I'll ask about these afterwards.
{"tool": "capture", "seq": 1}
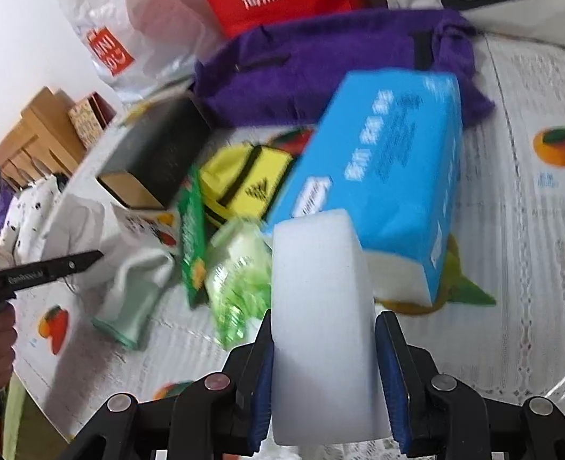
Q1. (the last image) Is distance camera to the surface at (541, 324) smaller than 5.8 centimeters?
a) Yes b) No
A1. b)

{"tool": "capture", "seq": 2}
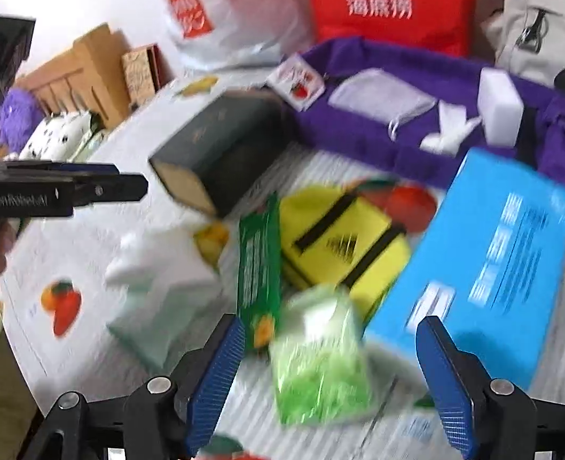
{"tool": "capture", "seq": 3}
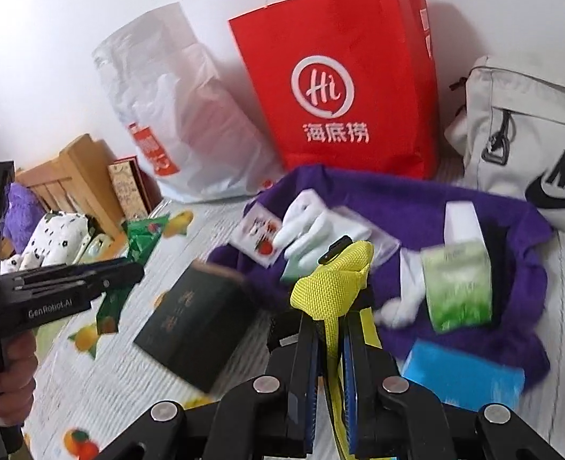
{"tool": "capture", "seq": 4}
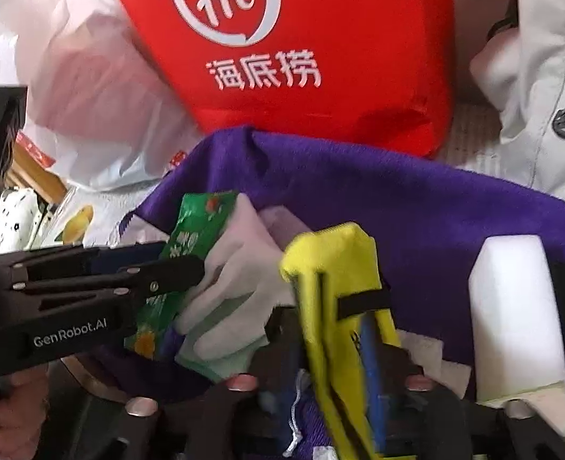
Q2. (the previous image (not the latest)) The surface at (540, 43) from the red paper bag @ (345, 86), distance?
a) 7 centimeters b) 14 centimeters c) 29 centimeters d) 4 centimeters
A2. c)

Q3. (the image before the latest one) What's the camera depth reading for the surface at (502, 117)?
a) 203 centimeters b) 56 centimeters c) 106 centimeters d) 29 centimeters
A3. d)

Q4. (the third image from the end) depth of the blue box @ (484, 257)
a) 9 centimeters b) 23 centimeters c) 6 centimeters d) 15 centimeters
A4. d)

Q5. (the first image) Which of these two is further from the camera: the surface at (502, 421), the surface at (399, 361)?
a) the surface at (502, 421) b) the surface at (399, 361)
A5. b)

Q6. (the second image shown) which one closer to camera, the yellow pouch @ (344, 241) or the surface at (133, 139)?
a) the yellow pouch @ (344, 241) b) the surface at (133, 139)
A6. a)

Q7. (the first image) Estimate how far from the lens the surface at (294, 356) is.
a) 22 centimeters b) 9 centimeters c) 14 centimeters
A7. b)

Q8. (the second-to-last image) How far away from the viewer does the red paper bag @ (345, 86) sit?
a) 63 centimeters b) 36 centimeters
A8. b)

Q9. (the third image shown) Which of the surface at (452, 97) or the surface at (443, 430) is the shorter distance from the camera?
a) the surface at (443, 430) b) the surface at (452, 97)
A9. a)

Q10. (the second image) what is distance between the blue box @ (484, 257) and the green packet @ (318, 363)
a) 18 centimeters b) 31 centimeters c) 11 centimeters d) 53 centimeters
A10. c)

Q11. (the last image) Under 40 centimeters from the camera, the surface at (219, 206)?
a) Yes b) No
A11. a)

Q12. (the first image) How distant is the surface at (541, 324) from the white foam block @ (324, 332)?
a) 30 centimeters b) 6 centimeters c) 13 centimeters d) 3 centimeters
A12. c)

